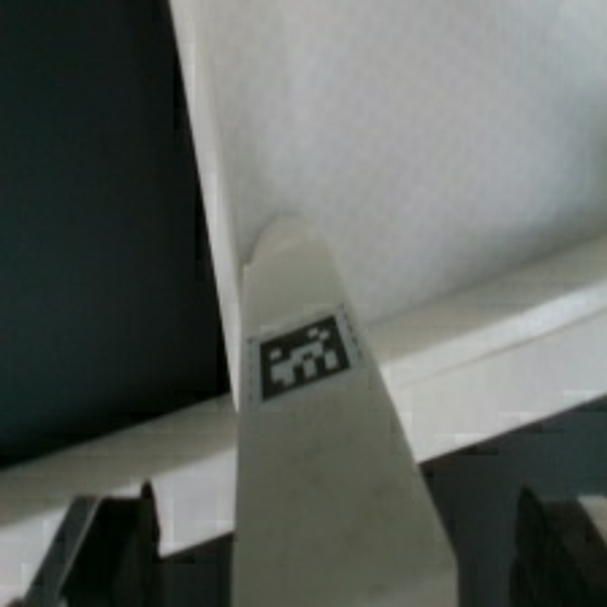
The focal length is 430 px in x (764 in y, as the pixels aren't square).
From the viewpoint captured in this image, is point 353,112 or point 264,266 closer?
point 264,266

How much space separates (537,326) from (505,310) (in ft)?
0.041

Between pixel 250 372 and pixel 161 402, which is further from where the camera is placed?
pixel 161 402

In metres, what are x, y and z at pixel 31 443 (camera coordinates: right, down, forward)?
(-0.118, 0.035, 0.184)

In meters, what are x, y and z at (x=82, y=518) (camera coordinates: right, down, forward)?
(-0.041, 0.022, 0.078)

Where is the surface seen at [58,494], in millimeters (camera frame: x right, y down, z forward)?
(-97, 43, 167)

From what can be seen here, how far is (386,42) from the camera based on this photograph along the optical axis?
6.66 inches

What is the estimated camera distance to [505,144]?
0.597 ft

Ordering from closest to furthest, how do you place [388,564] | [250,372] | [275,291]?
[388,564] < [250,372] < [275,291]

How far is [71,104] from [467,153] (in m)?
0.157

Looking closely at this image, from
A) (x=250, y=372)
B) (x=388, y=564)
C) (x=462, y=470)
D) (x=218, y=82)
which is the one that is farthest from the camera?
(x=462, y=470)

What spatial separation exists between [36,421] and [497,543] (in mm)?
220

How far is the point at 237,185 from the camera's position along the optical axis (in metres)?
0.172

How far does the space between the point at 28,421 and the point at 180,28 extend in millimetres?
120

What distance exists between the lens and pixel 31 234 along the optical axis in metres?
0.168

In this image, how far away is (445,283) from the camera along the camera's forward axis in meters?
0.190

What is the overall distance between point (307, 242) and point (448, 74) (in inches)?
2.89

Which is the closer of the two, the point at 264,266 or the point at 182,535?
the point at 264,266

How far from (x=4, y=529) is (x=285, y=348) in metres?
0.127

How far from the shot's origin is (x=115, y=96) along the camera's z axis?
0.163 metres

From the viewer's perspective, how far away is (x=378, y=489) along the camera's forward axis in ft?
0.234

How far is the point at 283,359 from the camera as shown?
0.104 m

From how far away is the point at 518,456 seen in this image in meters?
0.213
